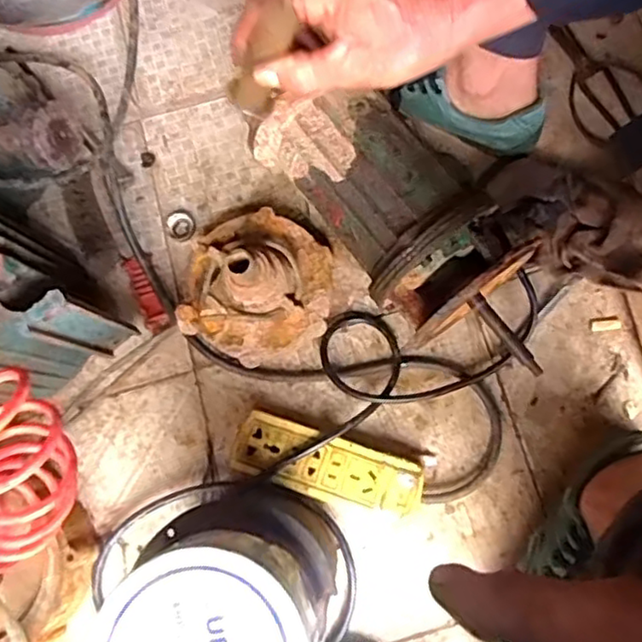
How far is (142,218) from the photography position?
734 millimetres

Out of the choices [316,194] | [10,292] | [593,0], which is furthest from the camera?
[316,194]

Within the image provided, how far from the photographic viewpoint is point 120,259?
712mm

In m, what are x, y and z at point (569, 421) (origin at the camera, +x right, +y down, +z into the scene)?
(0.257, 0.100, 0.651)

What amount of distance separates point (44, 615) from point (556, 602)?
54.6cm

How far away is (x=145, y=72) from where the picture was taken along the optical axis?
2.514ft

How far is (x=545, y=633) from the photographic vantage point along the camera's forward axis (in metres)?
0.194

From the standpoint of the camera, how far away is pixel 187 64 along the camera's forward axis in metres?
0.759

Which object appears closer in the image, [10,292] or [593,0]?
[593,0]

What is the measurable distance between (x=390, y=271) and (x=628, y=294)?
0.908 feet

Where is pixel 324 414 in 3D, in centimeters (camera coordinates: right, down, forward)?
(0.8, 9.3, 67.7)

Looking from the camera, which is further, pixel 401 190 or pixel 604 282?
pixel 604 282

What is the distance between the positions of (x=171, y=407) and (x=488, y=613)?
1.733ft

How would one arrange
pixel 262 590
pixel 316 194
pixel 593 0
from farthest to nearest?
pixel 316 194 > pixel 262 590 > pixel 593 0

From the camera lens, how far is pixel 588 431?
0.647 m

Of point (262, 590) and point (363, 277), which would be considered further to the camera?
point (363, 277)

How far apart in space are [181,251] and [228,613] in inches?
16.83

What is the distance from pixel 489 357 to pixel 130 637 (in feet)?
1.394

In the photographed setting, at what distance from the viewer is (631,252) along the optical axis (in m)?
0.627

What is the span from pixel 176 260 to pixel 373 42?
431mm

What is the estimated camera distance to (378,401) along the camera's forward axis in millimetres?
648

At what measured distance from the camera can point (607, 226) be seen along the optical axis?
0.641m

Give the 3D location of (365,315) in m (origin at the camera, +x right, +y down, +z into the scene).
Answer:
(0.051, -0.010, 0.687)
